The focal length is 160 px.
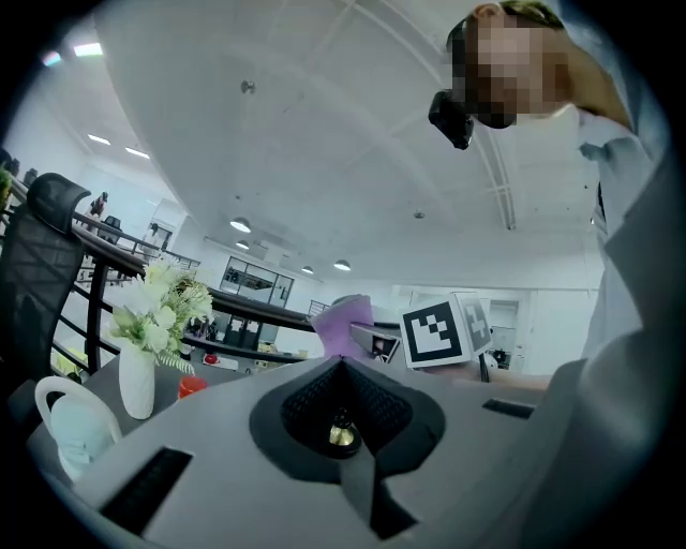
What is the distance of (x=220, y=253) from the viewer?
6.327 meters

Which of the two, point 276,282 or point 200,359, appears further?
point 276,282

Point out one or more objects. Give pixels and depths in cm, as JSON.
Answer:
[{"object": "cloth", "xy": [346, 321], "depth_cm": 28.8}]

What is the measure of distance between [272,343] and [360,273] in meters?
6.317

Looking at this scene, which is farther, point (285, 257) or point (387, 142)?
point (285, 257)

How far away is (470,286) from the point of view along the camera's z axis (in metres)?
2.896

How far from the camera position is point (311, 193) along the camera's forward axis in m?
3.668

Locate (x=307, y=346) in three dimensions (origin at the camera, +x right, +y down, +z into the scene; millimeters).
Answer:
(-1829, 3798, 7819)

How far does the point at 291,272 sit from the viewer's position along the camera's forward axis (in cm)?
732.4

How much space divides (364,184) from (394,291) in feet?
10.992

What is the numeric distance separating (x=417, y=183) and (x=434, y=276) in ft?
7.210

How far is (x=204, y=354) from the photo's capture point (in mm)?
4083

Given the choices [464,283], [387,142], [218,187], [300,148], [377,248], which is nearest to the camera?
[387,142]

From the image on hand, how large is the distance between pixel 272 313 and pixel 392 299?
15.714 ft

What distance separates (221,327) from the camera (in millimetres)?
6382

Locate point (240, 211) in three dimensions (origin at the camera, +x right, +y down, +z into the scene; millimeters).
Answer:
(-3364, -2047, 4629)

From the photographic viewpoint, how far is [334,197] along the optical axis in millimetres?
3652

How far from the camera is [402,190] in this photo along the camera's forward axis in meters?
2.906
